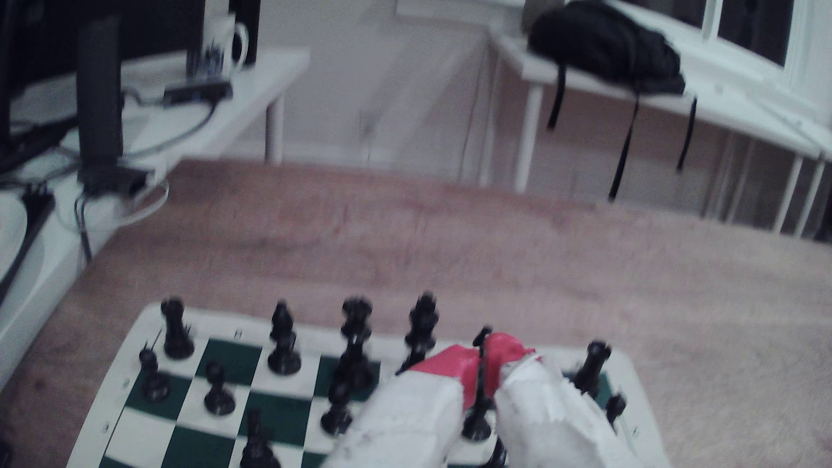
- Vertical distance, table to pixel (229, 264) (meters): 0.000
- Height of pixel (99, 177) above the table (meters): 0.017
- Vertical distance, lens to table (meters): 0.228
